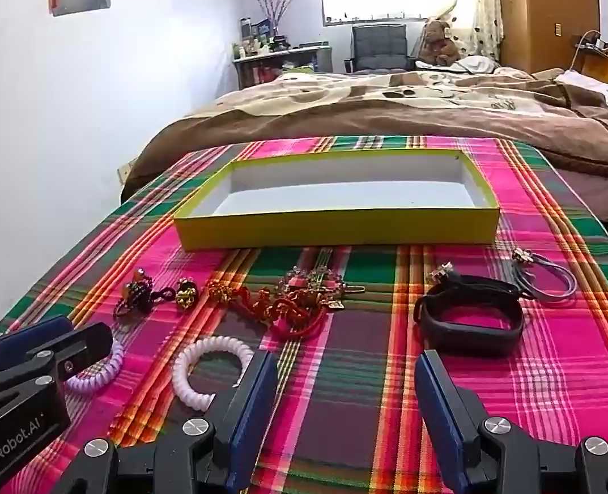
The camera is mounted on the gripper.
Question: Depth reading at the spot at pixel x=439, y=38? Reply in plain English.
Answer: 2283 mm, roughly.

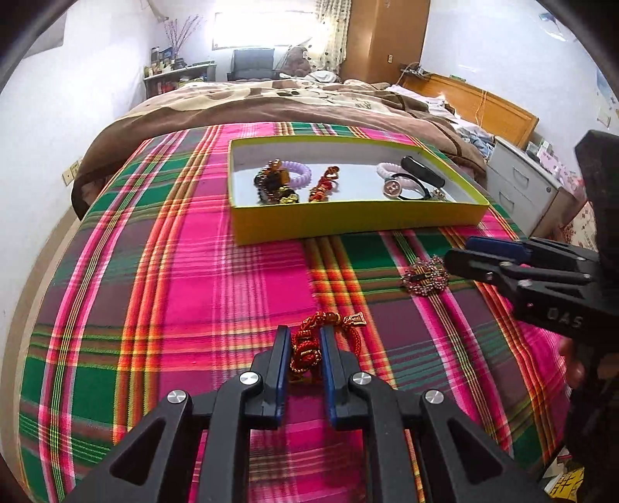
Question: Depth reading at the spot at pixel x=508, y=249? Reply in plain English.
Answer: 135 mm, roughly.

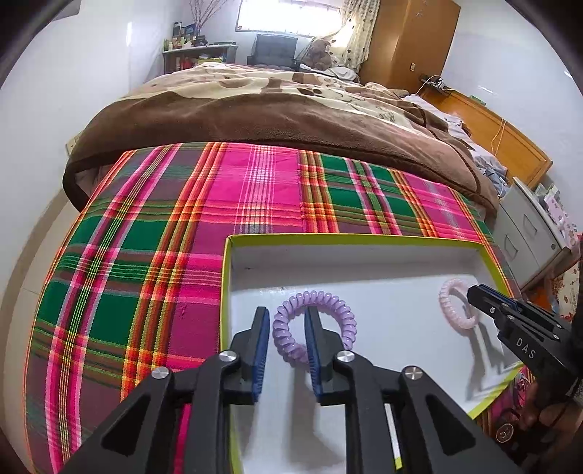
Question: Depth reading at the spot at pixel x=216, y=204? Reply in plain English.
Answer: 200 mm, roughly.

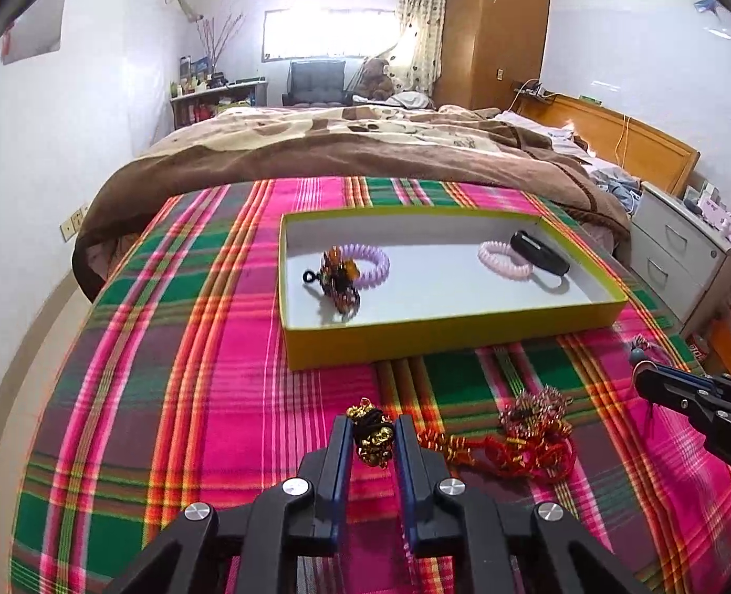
Question: Depth reading at the spot at pixel x=556, y=314? Reply in plain English.
Answer: 196 mm, roughly.

